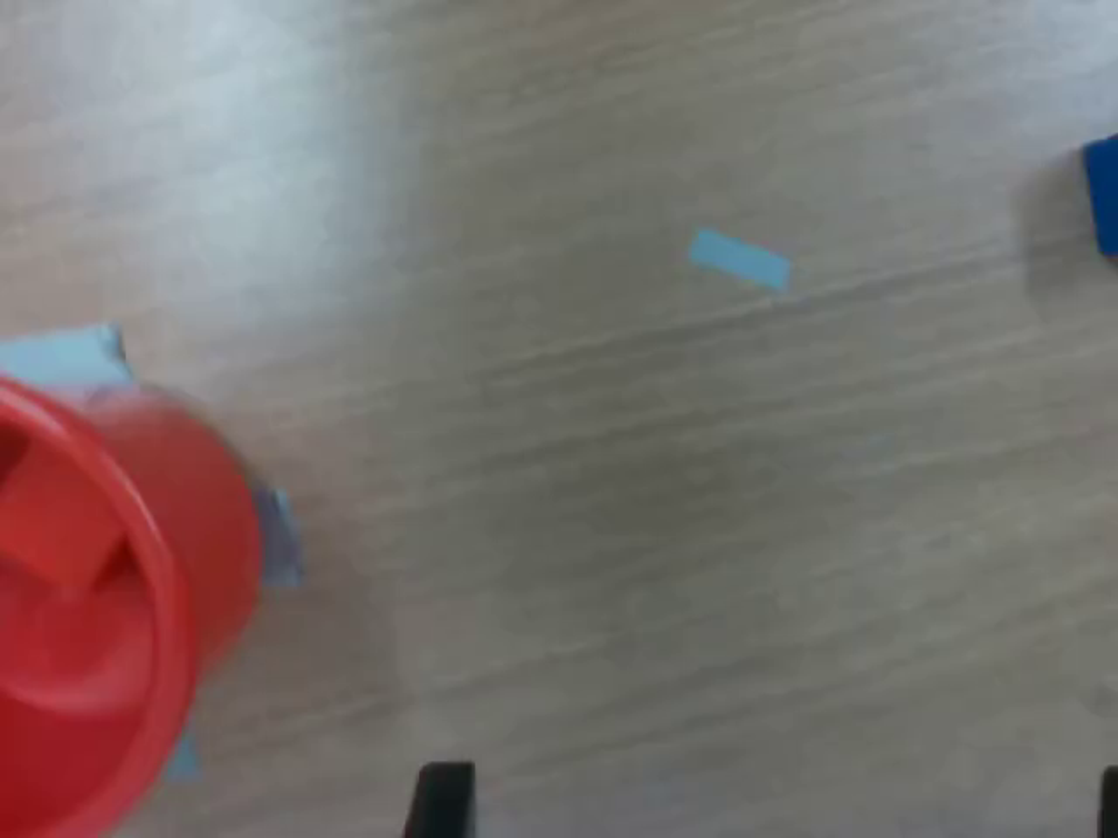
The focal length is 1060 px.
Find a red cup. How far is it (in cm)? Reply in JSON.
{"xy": [130, 528], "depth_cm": 18.1}
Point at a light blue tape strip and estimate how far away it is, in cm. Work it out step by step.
Location: (717, 252)
Opposite edges: (692, 243), (788, 275)
Apparent size = √((788 − 692)² + (275 − 243)²) = 101 px
Physical size ≈ 2.3 cm
Depth = focal length × physical size / apparent size = 1060 × 2.3 / 101 = 24.1 cm
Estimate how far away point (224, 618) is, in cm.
21.3
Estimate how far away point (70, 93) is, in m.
0.243
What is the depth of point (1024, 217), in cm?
24.4
